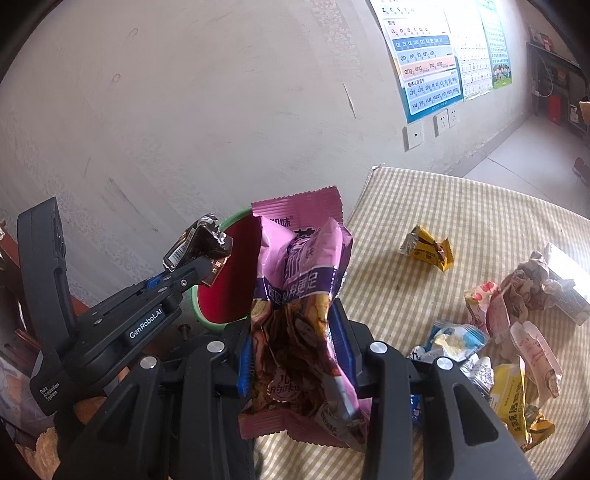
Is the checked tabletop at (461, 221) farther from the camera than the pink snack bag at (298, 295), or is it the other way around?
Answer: The checked tabletop.
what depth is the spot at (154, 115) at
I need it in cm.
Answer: ~34.1 centimetres.
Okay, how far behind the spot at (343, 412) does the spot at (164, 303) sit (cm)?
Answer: ~4.0 centimetres.
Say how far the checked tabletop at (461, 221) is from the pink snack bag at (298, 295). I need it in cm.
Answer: ~29.8 centimetres.
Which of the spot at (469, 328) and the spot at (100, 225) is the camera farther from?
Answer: The spot at (100, 225).
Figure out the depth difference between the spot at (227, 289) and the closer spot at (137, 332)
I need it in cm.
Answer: ~37.5 centimetres.
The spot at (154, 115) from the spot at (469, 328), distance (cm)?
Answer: ~60.5 centimetres.
